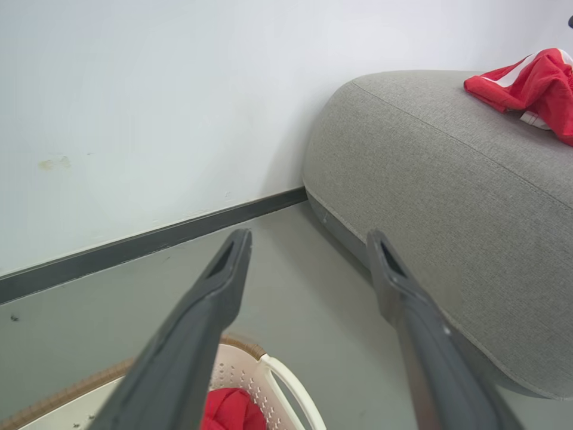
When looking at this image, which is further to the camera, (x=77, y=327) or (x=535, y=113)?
(x=77, y=327)

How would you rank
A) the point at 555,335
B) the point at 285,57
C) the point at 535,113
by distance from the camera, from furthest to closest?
the point at 285,57, the point at 535,113, the point at 555,335

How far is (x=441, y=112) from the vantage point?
15.29 inches

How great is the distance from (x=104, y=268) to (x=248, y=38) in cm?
43.7

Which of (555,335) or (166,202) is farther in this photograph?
(166,202)

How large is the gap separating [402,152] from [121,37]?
0.377 metres

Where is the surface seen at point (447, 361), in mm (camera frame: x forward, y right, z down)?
(65, 39, 36)

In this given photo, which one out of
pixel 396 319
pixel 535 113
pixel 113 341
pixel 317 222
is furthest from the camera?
pixel 317 222

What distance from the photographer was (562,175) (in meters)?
0.299

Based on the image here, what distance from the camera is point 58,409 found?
236mm

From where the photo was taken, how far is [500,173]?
0.321 metres

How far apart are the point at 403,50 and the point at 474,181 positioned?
419 mm

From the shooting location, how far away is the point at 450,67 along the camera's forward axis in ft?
2.467

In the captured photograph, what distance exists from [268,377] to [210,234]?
36.6 centimetres

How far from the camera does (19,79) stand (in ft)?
1.023

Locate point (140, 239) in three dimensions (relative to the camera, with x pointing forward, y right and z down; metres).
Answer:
(0.516, -0.253, 0.043)

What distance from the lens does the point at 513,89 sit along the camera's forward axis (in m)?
0.360

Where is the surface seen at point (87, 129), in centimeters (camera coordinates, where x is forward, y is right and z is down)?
(37.8, -25.1, -10.8)

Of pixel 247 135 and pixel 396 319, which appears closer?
pixel 396 319

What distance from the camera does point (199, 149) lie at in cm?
48.6

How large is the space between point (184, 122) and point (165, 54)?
3.74 inches

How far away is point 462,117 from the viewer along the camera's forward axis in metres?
0.376

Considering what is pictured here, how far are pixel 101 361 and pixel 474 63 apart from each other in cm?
111.6
